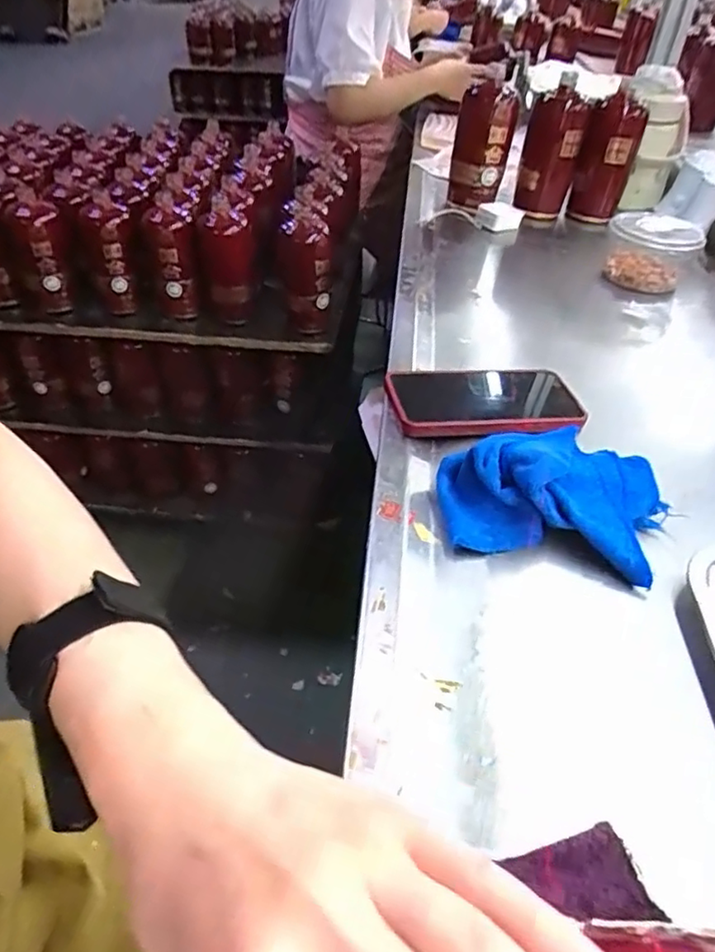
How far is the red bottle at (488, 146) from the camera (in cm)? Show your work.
Opposite edges: (492, 80), (467, 210)
Actual size ~ 20.0 cm
Apparent size = sqrt((492 - 467)**2 + (210 - 80)**2) = 132 px
Focal length ~ 630 px
Depth = focal length * actual size / apparent size = 630 * 20.0 / 132 = 95.5 cm
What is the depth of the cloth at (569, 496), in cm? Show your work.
Opposite edges: (437, 469), (667, 515)
Actual size ~ 16.8 cm
Apparent size = sqrt((667 - 437)**2 + (515 - 469)**2) = 235 px
Depth = focal length * actual size / apparent size = 630 * 16.8 / 235 = 45.0 cm
